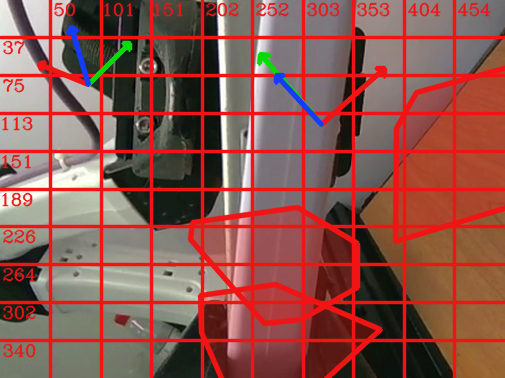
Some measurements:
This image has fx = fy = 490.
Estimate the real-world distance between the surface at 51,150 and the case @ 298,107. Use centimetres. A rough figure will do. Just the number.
71
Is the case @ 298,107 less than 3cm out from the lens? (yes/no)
no
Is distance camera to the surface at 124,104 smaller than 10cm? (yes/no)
no
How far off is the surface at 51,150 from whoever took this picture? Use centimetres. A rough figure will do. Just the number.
71
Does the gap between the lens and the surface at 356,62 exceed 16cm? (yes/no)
yes
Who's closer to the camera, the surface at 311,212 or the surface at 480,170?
surface at 311,212
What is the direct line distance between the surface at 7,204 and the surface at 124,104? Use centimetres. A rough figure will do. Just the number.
25
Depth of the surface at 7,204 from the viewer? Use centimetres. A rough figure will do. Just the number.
39
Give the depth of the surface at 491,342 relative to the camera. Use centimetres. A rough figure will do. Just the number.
37
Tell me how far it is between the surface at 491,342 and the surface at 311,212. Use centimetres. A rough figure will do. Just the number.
35
